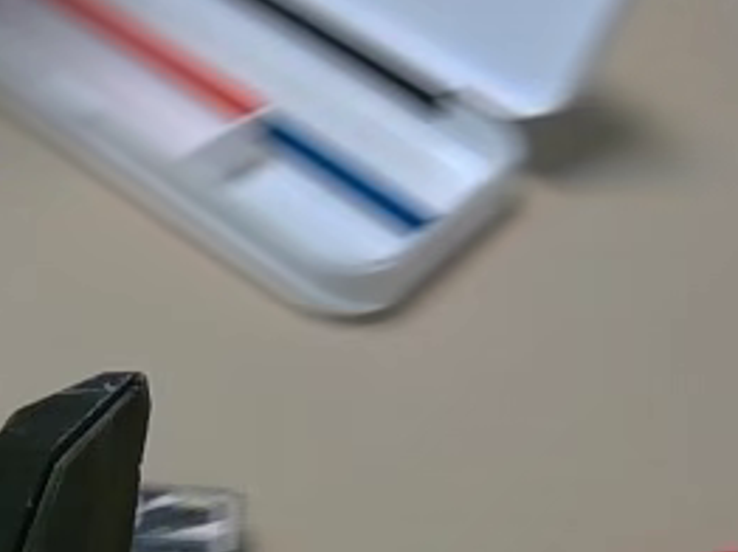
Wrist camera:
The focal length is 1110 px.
- The spot at x=485, y=432 and the spot at x=333, y=215: which is further from the camera?
[a] the spot at x=333, y=215
[b] the spot at x=485, y=432
- [a] the spot at x=333, y=215
- What's the extra depth of the spot at x=598, y=83 beyond the spot at x=319, y=119?
[a] 6.4 cm
[b] 4.5 cm
- [a] 6.4 cm
- Which is at less depth: the spot at x=145, y=161 or the spot at x=497, y=539?
[a] the spot at x=145, y=161
[b] the spot at x=497, y=539
- [b] the spot at x=497, y=539
- Tell me how far into the scene the spot at x=559, y=409 sits, measured from the camera.
[a] 14.5 cm
[b] 26.5 cm
- [b] 26.5 cm
